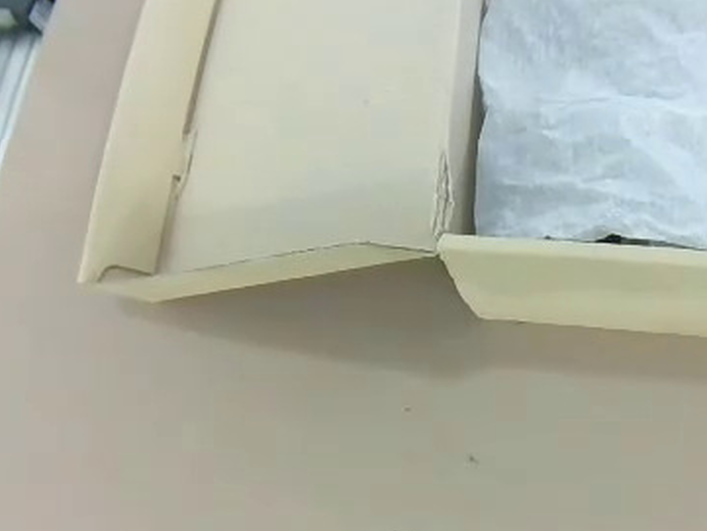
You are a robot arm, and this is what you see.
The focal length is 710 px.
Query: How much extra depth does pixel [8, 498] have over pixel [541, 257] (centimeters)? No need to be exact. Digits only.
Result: 17
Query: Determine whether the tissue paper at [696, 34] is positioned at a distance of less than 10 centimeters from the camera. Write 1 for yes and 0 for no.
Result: 0
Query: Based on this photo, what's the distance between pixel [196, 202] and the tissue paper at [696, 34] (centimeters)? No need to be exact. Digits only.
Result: 27
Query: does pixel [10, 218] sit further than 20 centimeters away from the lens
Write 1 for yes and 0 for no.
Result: 1
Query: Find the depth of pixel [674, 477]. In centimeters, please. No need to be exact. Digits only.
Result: 29
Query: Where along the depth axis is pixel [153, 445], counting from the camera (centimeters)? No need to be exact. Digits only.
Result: 37
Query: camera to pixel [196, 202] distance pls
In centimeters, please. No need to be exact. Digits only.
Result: 40
